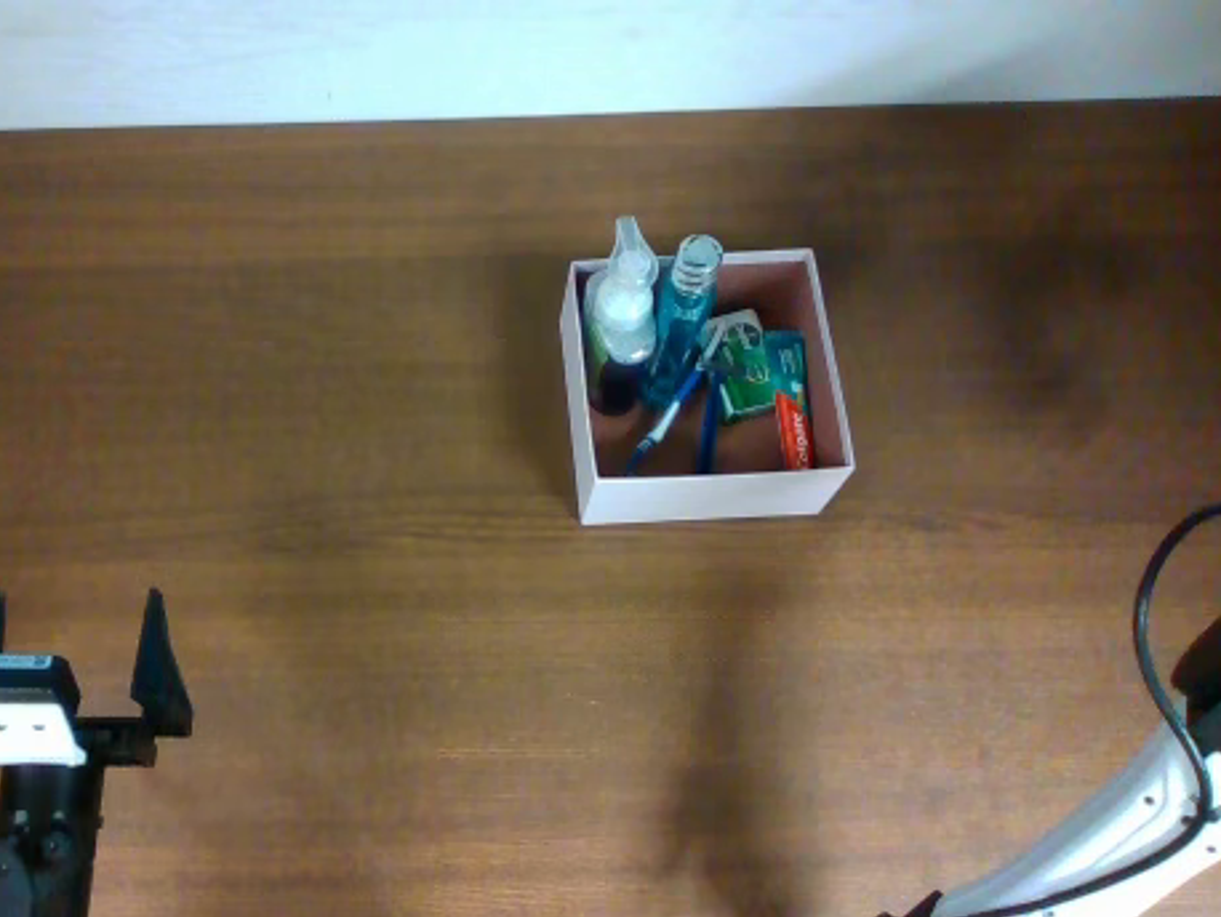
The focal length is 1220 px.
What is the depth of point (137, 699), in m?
0.680
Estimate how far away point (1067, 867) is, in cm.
62.7
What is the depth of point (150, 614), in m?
0.720
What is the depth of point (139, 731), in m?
0.721
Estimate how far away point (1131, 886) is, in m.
0.611
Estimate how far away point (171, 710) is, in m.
0.699
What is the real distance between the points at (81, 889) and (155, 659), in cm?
12.9
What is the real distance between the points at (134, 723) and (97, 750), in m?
0.052
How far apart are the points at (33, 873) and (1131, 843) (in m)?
0.542
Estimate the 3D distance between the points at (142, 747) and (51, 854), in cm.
8.1
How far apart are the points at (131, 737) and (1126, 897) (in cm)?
52.8
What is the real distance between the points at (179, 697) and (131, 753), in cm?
5.7
